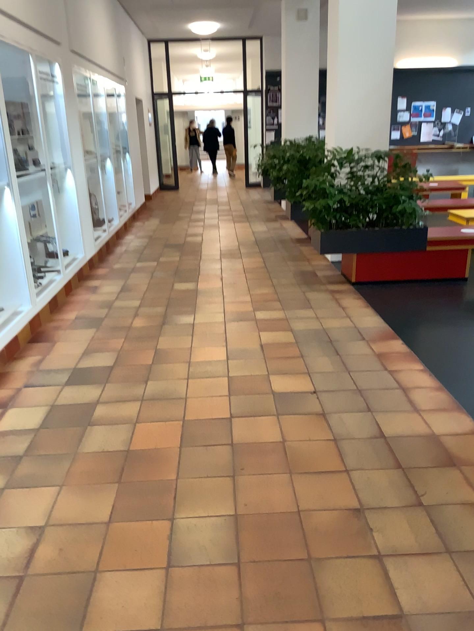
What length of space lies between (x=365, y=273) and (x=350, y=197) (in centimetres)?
74

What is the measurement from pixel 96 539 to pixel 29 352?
2.05 m

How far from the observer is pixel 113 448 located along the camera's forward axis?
2566 mm

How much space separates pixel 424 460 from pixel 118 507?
1375 mm

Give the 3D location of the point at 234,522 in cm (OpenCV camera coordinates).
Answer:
(-1, 84, 206)

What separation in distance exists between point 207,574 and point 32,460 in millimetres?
1127

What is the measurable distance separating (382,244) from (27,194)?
3.13 m

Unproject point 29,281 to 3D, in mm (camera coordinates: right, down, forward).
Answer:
(-1664, -223, 4215)

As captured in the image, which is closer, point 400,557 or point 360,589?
point 360,589

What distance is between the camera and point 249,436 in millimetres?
2641

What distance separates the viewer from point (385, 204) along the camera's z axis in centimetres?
484

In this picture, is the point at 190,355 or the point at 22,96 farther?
the point at 22,96

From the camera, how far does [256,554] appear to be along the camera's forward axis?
1896mm

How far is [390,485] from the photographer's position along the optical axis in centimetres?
224

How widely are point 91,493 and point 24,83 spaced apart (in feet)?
10.6

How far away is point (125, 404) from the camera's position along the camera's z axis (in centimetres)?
298

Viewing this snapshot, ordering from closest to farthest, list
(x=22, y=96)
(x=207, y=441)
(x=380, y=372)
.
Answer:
1. (x=207, y=441)
2. (x=380, y=372)
3. (x=22, y=96)

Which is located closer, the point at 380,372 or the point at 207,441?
the point at 207,441

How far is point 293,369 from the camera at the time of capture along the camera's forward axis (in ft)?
11.0

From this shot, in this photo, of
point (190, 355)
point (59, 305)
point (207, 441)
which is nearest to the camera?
point (207, 441)

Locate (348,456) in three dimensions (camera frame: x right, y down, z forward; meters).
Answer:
(0.53, 0.69, 2.45)

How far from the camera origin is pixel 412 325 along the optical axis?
13.1ft

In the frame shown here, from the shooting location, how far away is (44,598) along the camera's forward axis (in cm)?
176
